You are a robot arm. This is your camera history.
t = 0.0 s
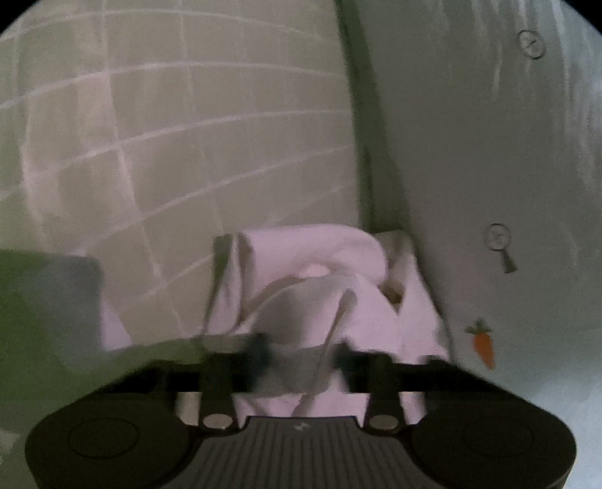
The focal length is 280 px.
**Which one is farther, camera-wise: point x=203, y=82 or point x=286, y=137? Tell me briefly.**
That would be point x=286, y=137.

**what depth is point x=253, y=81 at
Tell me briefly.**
I'd estimate 14.4 cm.

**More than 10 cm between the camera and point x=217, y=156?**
yes

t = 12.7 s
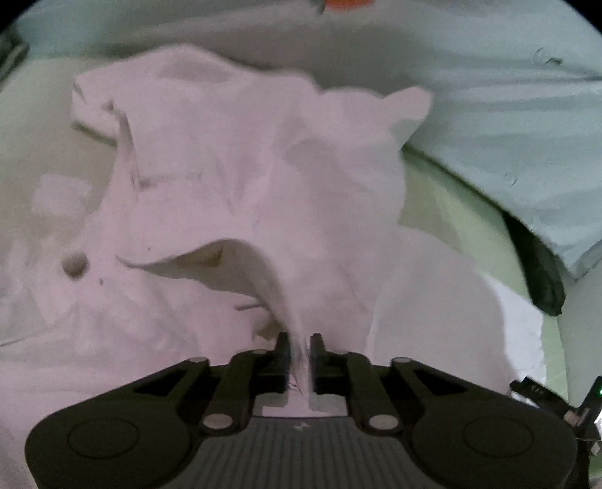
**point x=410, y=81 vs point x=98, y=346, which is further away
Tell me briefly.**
point x=410, y=81

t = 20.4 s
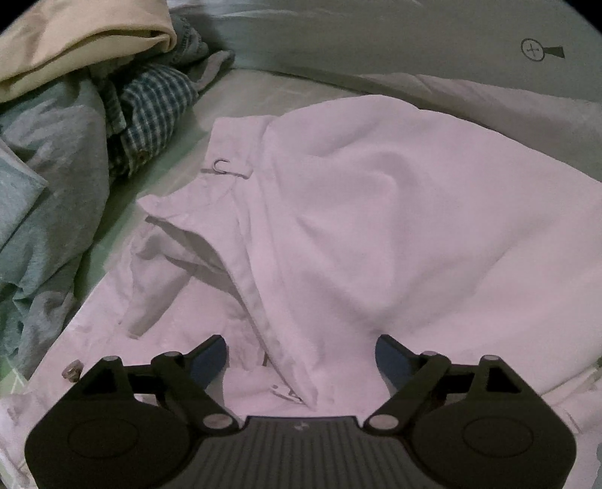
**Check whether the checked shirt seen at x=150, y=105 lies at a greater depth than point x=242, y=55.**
no

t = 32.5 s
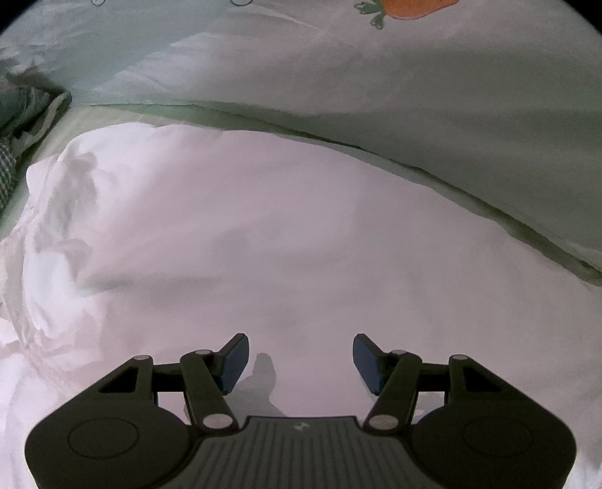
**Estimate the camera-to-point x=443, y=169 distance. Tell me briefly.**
I'd estimate 23.5 cm.

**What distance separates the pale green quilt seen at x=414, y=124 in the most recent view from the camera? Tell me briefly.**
Roughly 20.1 cm from the viewpoint.

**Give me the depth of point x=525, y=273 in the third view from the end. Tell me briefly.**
It's about 45.4 cm away.

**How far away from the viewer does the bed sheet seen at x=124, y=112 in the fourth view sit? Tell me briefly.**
The bed sheet seen at x=124, y=112 in the fourth view sits about 28.1 cm away.

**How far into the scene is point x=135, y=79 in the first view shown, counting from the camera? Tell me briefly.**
Estimated at 8.7 cm.

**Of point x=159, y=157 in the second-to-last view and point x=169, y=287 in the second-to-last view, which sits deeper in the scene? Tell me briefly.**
Point x=159, y=157 in the second-to-last view is more distant.

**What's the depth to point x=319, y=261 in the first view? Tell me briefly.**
Depth: 18.2 cm.

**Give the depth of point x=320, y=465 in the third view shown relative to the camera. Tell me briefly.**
Roughly 4.7 cm.

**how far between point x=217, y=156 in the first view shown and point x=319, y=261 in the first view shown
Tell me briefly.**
Approximately 9.1 cm.

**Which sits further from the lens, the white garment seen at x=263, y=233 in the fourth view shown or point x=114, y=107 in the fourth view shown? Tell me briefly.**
The more distant is point x=114, y=107 in the fourth view shown.

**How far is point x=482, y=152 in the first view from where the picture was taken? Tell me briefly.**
About 17.9 cm.

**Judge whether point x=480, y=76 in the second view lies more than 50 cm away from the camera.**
no

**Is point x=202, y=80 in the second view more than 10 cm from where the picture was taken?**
yes

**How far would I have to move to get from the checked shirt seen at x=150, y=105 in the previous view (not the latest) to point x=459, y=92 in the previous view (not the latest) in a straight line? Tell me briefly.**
Just about 31.3 cm.

